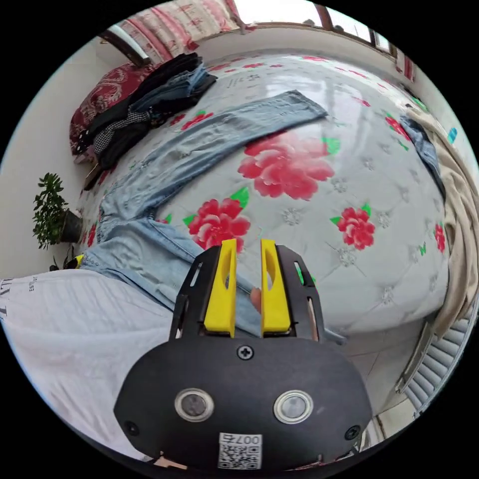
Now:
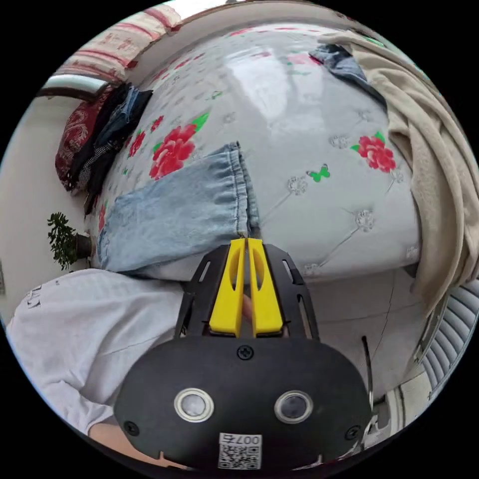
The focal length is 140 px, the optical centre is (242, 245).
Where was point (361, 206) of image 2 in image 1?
[434, 275]
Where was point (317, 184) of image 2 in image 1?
[421, 258]
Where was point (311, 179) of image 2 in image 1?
[420, 253]
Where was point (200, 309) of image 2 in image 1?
on the gripper
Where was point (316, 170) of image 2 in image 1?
[422, 247]
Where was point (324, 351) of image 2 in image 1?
on the gripper
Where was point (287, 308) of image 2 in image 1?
on the gripper
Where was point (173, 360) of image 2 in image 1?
on the gripper
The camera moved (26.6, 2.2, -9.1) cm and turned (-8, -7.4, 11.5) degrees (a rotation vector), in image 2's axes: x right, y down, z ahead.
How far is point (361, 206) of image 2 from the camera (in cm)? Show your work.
In image 1: (434, 275)
Lens distortion: too large to triangulate
Depth by eye ≈ 14.6 cm
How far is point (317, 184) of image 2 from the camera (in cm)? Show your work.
In image 1: (421, 258)
Lens distortion: too large to triangulate
Depth by eye ≈ 17.1 cm
